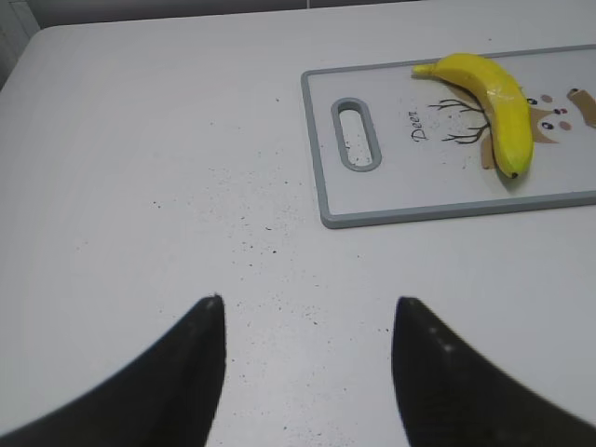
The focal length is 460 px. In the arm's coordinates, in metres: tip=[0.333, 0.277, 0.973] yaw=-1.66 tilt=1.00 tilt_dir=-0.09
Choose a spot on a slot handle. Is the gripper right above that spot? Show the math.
Slot handle: at (356, 135)
Going straight down, the gripper lands: below the image
Error right in the image: about 0.054 m
Error up in the image: about 0.303 m
Image right, in the arm's axes = (cos(yaw), sin(yaw)) = (cos(-1.66), sin(-1.66)) = (-0.089, -0.996)
Image up, in the arm's axes = (-sin(yaw), cos(yaw)) = (0.996, -0.089)
Move = error right * image right + error up * image up = 0.054 * (-0.089, -0.996) + 0.303 * (0.996, -0.089) = (0.297, -0.081) m
Goal = tip + move = (0.333, 0.277) + (0.297, -0.081) = (0.630, 0.196) m
Distance to move = sqrt(0.297^2 + (-0.081)^2) = 0.308 m
Lined up (within 0.02 m)? 0.308 >= 0.02, so no
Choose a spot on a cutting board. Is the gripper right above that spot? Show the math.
Cutting board: at (447, 209)
Going straight down, the gripper lands: below the image
Error right in the image: about 0.129 m
Error up in the image: about 0.200 m
Image right, in the arm's axes = (cos(yaw), sin(yaw)) = (cos(-1.66), sin(-1.66)) = (-0.089, -0.996)
Image up, in the arm's axes = (-sin(yaw), cos(yaw)) = (0.996, -0.089)
Move = error right * image right + error up * image up = 0.129 * (-0.089, -0.996) + 0.200 * (0.996, -0.089) = (0.188, -0.146) m
Goal = tip + move = (0.333, 0.277) + (0.188, -0.146) = (0.521, 0.131) m
Distance to move = sqrt(0.188^2 + (-0.146)^2) = 0.238 m
Lined up (within 0.02 m)? 0.238 >= 0.02, so no
